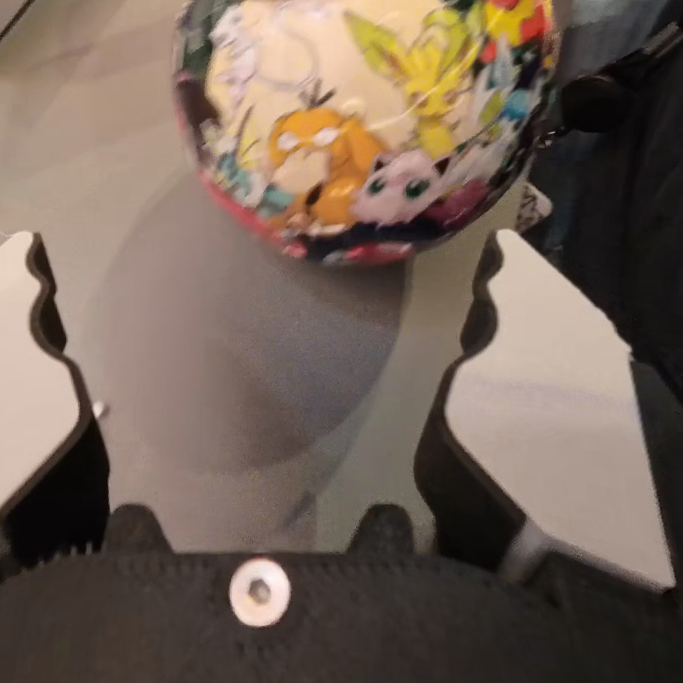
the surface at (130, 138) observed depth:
213mm
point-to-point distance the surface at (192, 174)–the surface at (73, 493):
187mm
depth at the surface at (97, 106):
211mm
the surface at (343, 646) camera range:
52mm
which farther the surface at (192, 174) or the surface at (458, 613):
The surface at (192, 174)
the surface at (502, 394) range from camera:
83mm
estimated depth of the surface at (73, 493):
69mm
